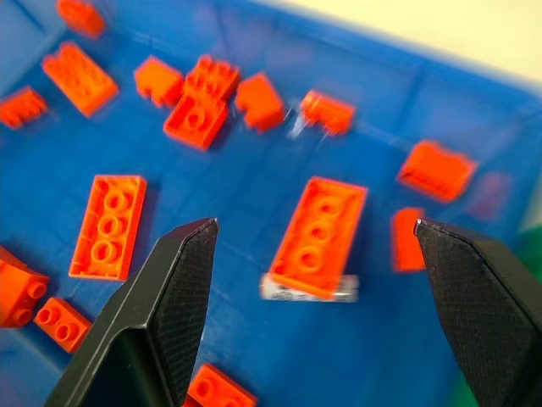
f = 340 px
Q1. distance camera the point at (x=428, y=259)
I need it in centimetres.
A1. Approximately 9.7 centimetres.

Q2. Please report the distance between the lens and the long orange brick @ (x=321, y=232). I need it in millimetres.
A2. The camera is 170 millimetres from the long orange brick @ (x=321, y=232).

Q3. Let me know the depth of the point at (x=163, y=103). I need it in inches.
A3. Somewhere near 9.0 inches.

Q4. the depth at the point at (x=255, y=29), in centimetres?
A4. About 23.0 centimetres.

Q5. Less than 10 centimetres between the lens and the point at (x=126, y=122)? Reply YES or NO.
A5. NO

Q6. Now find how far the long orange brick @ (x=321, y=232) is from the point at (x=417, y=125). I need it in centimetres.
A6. 8.6 centimetres

